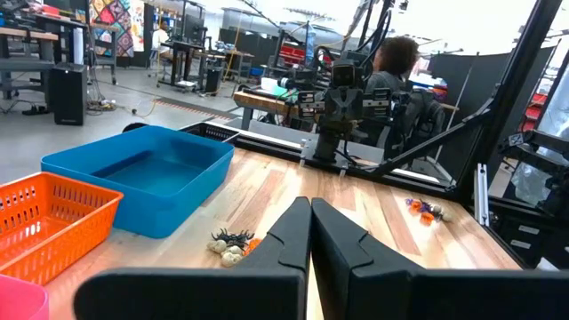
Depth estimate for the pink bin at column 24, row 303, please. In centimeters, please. About 19.8 centimeters.
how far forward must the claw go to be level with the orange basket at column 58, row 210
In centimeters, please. About 22.7 centimeters.
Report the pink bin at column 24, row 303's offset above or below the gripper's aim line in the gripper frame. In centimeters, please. Down by 10.5 centimeters.
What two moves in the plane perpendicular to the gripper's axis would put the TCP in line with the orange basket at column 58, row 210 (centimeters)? Left by 30.6 centimeters, down by 12.8 centimeters.
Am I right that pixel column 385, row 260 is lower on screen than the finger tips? Yes.
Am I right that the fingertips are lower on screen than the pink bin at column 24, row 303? No.
